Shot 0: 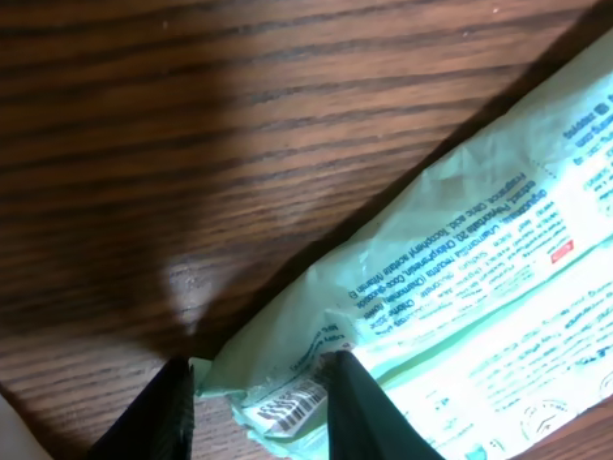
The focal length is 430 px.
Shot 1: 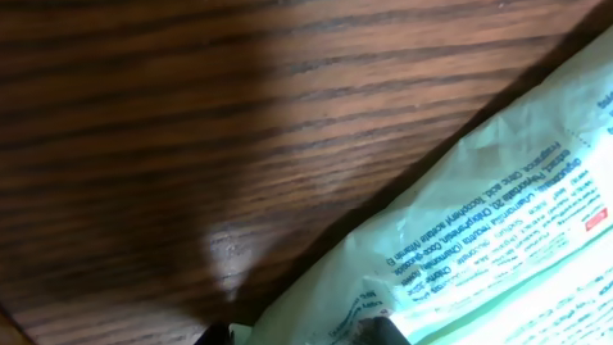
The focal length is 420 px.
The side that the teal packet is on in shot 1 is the right.
